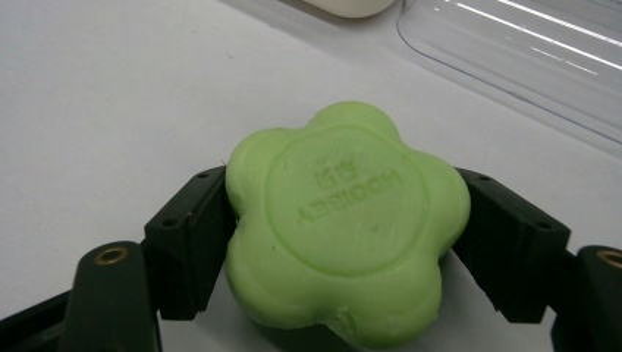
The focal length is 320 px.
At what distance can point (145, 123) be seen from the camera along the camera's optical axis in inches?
5.03

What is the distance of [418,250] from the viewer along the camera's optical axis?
65mm

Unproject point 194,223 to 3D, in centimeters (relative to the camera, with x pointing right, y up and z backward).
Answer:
(-2.4, -1.0, -6.7)

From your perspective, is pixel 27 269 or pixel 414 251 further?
pixel 27 269

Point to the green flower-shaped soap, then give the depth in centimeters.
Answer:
[345,220], 6.7 centimeters

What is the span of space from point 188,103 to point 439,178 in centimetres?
10.5

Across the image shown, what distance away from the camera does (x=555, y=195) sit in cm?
11.7

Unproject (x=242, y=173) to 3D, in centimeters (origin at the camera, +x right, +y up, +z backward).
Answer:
(-1.6, 0.0, -7.5)

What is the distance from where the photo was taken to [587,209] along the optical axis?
115 millimetres

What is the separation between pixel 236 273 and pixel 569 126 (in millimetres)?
144

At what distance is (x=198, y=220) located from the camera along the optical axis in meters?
0.069

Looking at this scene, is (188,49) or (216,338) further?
(188,49)

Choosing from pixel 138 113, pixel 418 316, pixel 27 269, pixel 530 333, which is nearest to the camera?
pixel 418 316

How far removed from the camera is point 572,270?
6.3cm

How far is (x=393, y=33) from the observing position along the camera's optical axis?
0.153m

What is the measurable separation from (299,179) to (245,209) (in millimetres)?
14

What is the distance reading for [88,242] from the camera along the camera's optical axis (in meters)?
0.106

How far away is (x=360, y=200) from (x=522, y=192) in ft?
0.274
